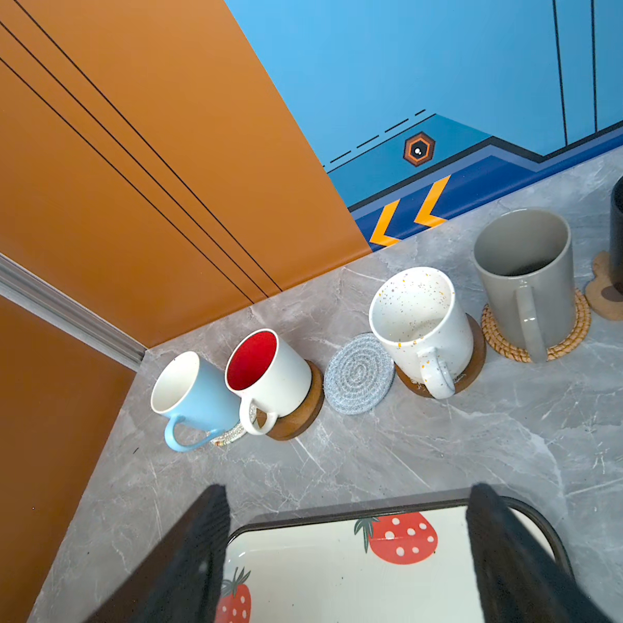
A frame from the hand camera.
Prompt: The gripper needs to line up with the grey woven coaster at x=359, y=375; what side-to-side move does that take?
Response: right 0.013 m

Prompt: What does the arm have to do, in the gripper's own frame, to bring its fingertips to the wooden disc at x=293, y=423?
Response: left 0.073 m, down 0.250 m, forward 0.280 m

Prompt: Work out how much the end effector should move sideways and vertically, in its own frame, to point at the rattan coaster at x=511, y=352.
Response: right 0.175 m, down 0.127 m

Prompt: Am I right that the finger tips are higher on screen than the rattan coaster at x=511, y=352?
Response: no

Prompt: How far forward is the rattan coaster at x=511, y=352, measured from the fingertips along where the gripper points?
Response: around 0.250 m

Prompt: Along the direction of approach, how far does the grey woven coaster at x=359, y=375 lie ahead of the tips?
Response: around 0.305 m

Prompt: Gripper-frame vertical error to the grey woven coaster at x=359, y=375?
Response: down 0.197 m

